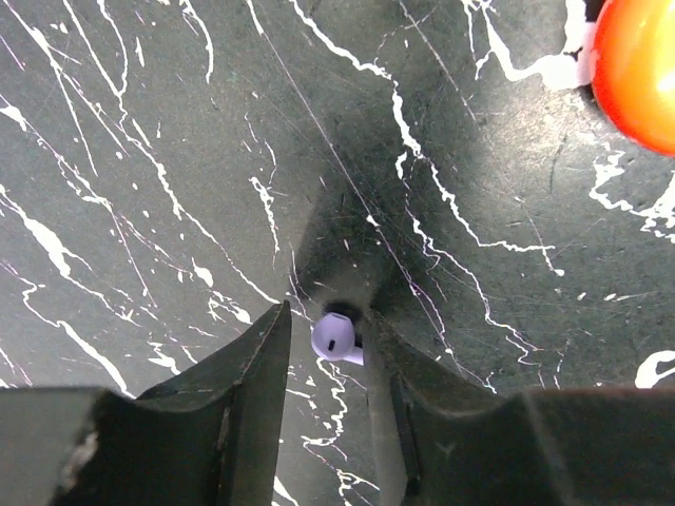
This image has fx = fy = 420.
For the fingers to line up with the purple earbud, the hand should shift 0.3 centimeters to the right.
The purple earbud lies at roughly 14.8 centimeters from the camera.
